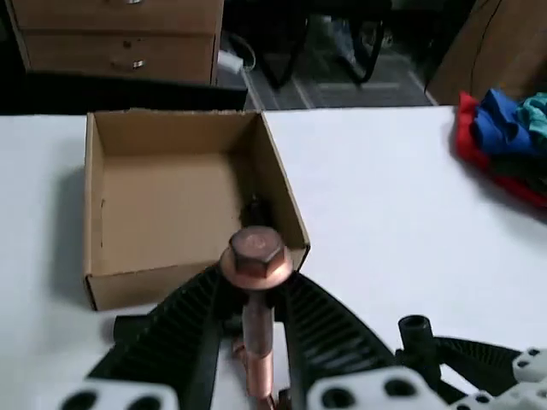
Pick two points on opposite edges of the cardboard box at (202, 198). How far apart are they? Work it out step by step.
Real span ≈ 16.7 cm
Edge pixels: (85, 213), (289, 187)
Span in pixels = sqrt((289 - 85)^2 + (213 - 187)^2) = 206 px
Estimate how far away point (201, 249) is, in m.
0.331
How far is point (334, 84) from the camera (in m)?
2.444
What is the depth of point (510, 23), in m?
2.001
